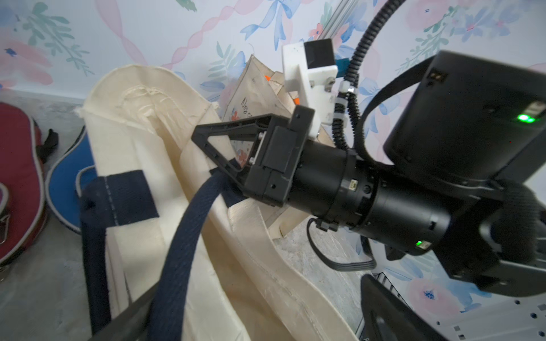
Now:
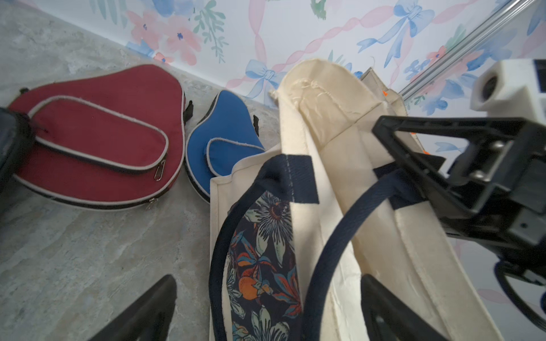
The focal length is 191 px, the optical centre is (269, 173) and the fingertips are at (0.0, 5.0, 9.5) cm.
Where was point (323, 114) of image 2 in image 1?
[174, 120]
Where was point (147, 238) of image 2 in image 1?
[8, 316]
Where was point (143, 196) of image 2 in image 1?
out of view
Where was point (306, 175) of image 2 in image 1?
[136, 192]
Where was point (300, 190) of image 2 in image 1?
[126, 210]
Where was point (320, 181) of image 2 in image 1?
[161, 192]
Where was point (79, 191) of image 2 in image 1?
out of view
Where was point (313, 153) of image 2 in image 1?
[149, 165]
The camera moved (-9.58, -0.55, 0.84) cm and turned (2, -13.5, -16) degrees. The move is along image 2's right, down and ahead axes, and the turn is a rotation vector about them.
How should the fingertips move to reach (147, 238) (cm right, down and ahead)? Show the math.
Same point in image 1: (8, 316)
Lens distortion: small
Without the rotation = (8, 316) rotated by (-2, 13.5, 16) degrees = (83, 235)
Disparity in x = 83 - 147 = -64 px
Pixels from centre = 83 - 269 = -186 px
Depth = (focal length * move right - pixels from centre * move ahead) / disparity = (191 * (-9.58) - (-186) * 0.84) / (-64) = (-1829.78 - (-156.24)) / (-64) = -1673.54 / (-64) = 26.1 cm
Right of the camera ~ -16.6 cm
Down from the camera ~ 8.3 cm
From the fingertips = (right, down, depth) - fingertips = (-16.6, 8.3, 26.1) - (0.0, 5.0, 9.5) = (-16.6, 3.3, 16.6) cm
Between the fingers? no
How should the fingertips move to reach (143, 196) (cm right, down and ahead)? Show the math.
Same point in image 1: out of view, so can't triangulate
Depth by eye ~ 25.6 cm
Right of the camera ~ -16.8 cm
Down from the camera ~ 2.8 cm
From the fingertips = (right, down, depth) - fingertips = (-16.8, 2.8, 25.6) - (0.0, 5.0, 9.5) = (-16.8, -2.2, 16.1) cm
Between the fingers? no
